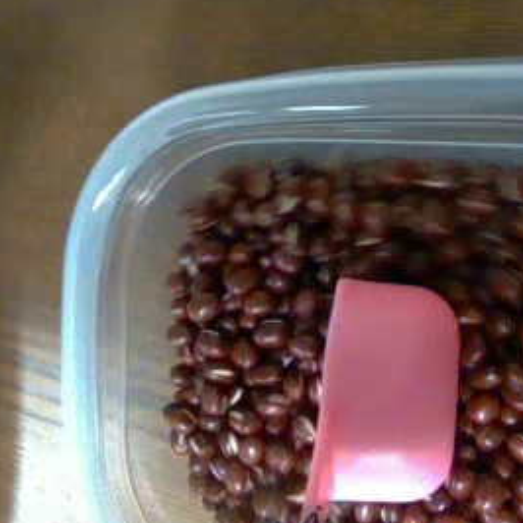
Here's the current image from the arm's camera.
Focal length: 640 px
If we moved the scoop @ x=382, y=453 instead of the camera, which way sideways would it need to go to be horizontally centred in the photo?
left
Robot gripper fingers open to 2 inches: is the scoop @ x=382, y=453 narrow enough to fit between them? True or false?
true
